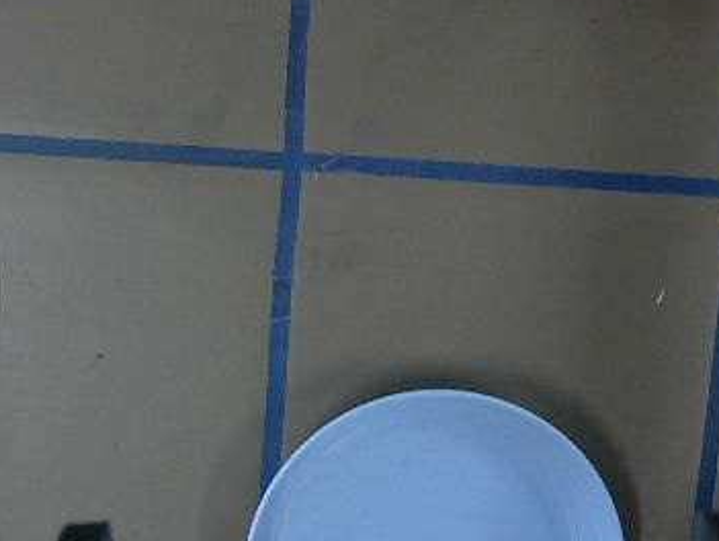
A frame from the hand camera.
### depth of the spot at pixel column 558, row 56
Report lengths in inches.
19.5

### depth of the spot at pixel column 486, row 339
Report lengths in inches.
20.5

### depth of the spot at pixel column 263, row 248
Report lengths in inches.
19.8

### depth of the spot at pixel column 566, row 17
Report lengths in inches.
19.4

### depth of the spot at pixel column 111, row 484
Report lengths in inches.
20.4

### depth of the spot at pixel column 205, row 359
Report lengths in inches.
20.1

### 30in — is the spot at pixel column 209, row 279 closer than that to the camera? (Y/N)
Y

